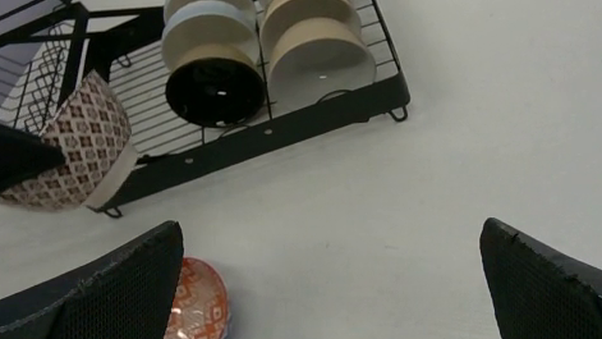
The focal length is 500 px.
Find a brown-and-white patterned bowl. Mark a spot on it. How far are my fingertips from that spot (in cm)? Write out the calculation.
Where the fingertips would meet: pixel (331, 222), depth ≈ 14.9 cm
Brown-and-white patterned bowl: pixel (88, 127), depth ≈ 32.8 cm
Forward = object depth - fingertip depth = 32.8 - 14.9 = 17.9 cm
Right of the fingertips ≈ -16.1 cm
Down from the fingertips ≈ -4.0 cm
Straight-line distance = √(forward² + right² + down²) = √(17.9² + (-16.1)² + (-4.0)²) = 24.4 cm
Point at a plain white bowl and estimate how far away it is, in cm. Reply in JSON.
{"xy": [205, 22], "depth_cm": 57.5}
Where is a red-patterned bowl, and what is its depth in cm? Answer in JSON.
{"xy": [196, 331], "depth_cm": 43.4}
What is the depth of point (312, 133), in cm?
55.2
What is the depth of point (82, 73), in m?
0.681
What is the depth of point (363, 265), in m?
0.483
